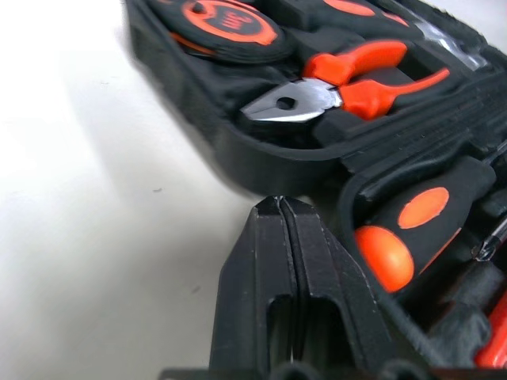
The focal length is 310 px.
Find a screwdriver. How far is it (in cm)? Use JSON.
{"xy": [412, 229], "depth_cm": 9.9}
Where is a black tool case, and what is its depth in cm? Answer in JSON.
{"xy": [238, 151], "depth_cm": 10.1}
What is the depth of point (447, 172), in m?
0.12
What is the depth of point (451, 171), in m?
0.12
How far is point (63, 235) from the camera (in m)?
0.09
